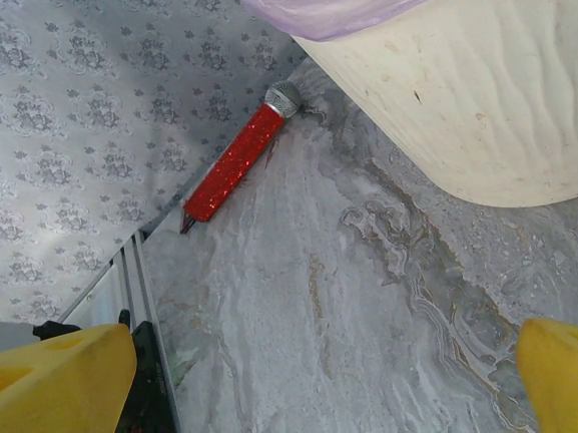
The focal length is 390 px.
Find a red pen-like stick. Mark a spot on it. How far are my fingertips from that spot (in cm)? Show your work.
Where the fingertips would meet: at (326, 341), depth ≈ 9.3 cm
Red pen-like stick: at (281, 104), depth ≈ 53.4 cm
Ahead = object depth - fingertip depth = 53.4 - 9.3 = 44.1 cm
Right of the fingertips ≈ -5.6 cm
Down from the fingertips ≈ -15.6 cm
Straight-line distance = √(ahead² + right² + down²) = √(44.1² + (-5.6)² + (-15.6)²) = 47.1 cm
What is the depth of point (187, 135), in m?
0.65
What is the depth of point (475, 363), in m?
0.27
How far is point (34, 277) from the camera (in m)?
0.64
